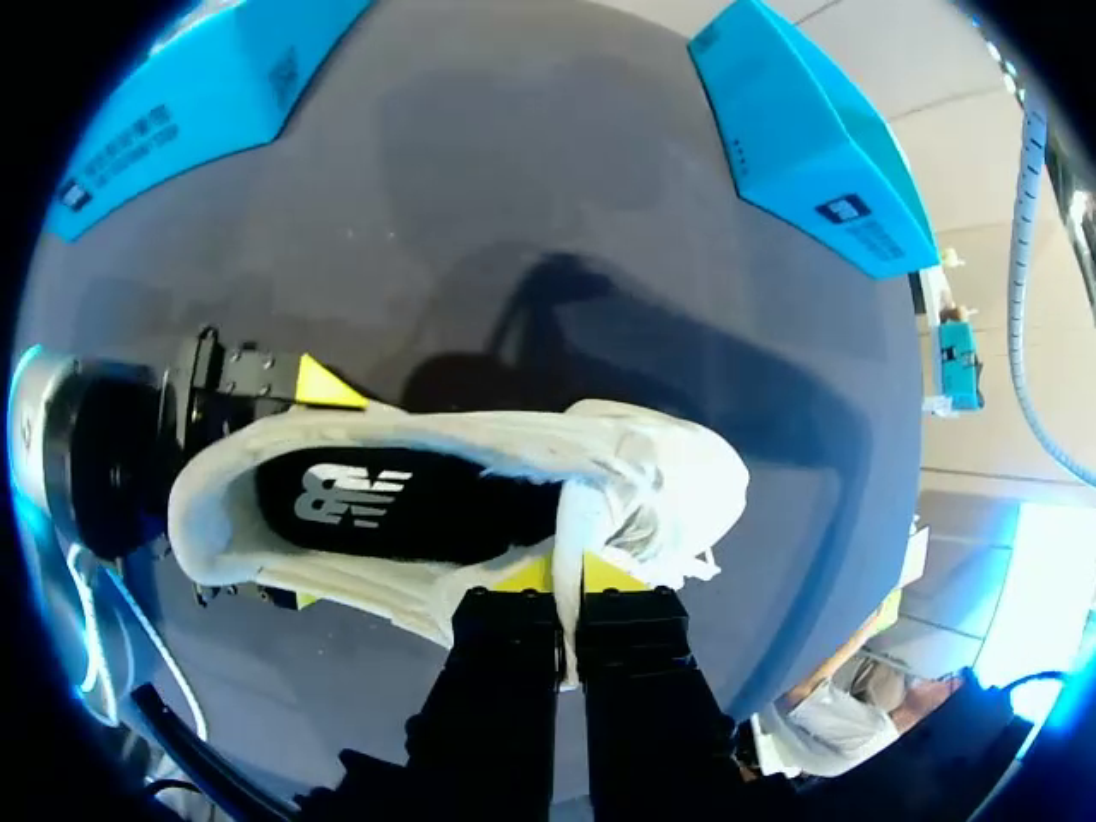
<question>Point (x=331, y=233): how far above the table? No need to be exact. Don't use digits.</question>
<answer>zero millimetres</answer>
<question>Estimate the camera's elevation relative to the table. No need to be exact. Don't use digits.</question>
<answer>two hundred eight millimetres</answer>
